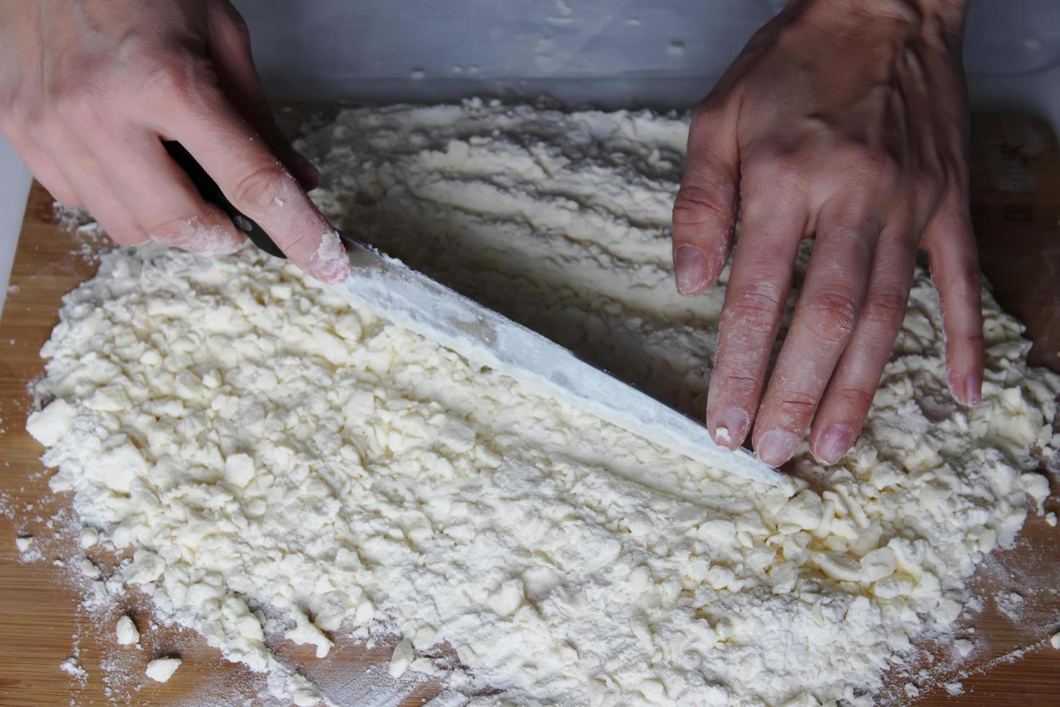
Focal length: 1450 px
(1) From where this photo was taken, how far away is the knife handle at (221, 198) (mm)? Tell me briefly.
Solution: It's about 474 millimeters away.
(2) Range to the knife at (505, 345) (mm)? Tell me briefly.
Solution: 476 millimeters from the camera.
